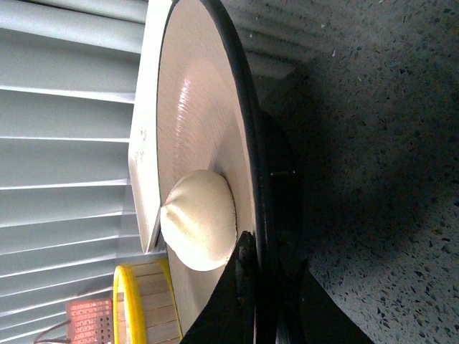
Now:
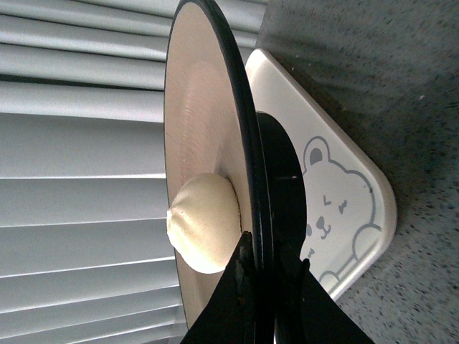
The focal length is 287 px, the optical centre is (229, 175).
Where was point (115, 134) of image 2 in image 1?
[44, 51]
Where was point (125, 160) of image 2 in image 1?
[55, 75]
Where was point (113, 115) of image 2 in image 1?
[40, 28]
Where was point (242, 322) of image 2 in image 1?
on the gripper
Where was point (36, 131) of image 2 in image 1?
out of view
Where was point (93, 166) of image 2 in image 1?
[25, 78]
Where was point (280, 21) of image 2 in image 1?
out of view
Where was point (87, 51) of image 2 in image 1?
out of view
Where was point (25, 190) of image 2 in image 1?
out of view
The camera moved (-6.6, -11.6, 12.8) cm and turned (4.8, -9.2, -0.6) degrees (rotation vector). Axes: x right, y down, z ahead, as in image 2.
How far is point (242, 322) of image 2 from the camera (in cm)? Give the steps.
In image 1: it moves with the camera, so can't triangulate
Depth by eye ≈ 6.1 cm
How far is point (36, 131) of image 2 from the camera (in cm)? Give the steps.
In image 1: out of view, so can't triangulate
Depth by eye ≈ 40.3 cm
